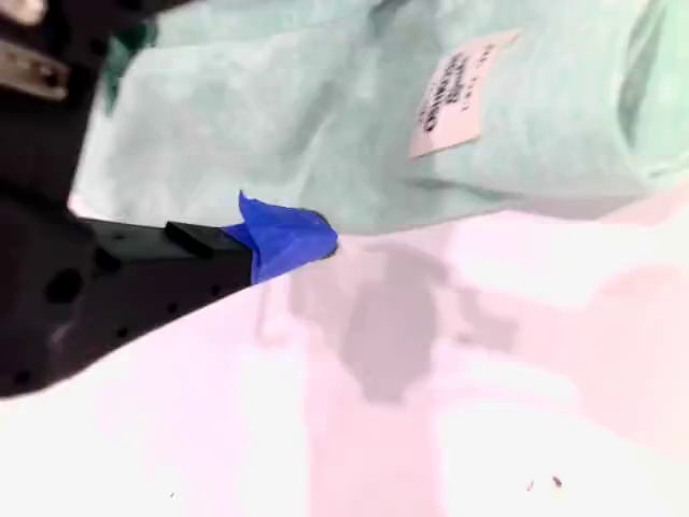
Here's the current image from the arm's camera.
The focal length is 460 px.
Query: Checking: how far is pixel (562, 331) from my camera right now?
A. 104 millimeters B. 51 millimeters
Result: A
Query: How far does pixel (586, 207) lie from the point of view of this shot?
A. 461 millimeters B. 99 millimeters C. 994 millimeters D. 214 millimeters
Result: B
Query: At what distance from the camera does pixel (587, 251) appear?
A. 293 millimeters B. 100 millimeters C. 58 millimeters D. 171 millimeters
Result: B
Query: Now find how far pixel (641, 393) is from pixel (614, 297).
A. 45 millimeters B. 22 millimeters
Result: B
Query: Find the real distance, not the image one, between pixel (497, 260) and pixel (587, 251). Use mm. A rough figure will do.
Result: 19 millimeters
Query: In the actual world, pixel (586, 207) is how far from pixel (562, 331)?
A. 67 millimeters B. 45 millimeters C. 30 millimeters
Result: C
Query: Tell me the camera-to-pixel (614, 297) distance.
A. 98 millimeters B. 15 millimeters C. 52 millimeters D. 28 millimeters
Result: A
